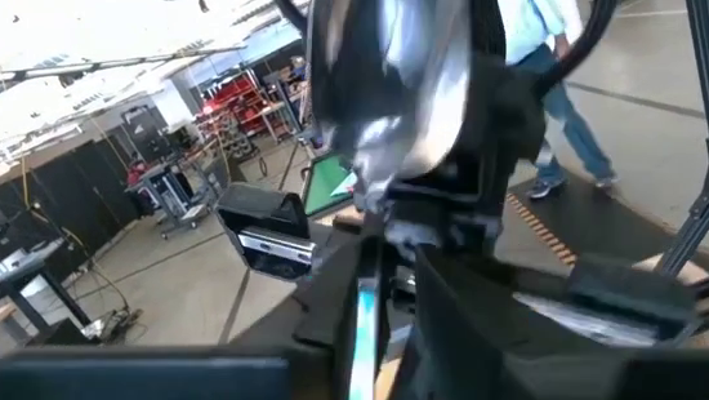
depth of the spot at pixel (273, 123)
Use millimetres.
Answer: Maybe 6192 mm.
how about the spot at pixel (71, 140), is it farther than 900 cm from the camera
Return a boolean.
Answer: False
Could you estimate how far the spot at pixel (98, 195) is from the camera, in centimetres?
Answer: Approximately 513.9 cm.
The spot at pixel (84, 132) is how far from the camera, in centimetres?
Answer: I'd say 512.3 cm.
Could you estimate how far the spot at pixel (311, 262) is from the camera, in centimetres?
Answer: 19.4 cm.
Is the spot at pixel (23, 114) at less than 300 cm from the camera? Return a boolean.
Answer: False
